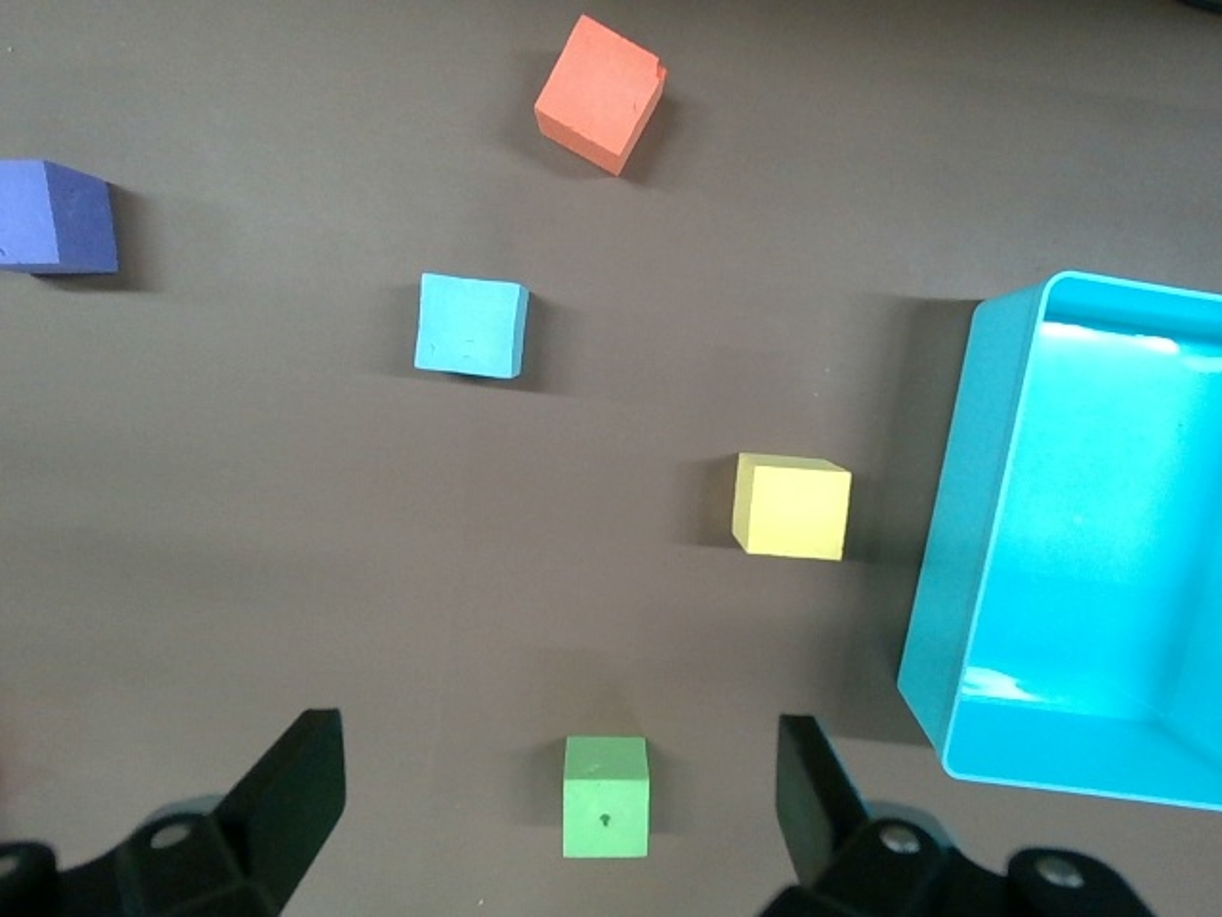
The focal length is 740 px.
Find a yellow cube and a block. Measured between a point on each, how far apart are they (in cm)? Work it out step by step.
Yellow cube: pixel (791, 501), depth ≈ 47.9 cm
Block: pixel (600, 96), depth ≈ 45.3 cm
Offset in the image plane ≈ 27.9 cm
Depth offset = 47.9 − 45.3 = 2.6 cm
Straight-line distance = √(offset in the image plane² + depth offset²) = √(27.9² + 2.6²) = 28.0 cm
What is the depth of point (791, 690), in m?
0.572
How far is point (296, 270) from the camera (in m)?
0.515
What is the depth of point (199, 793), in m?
0.573
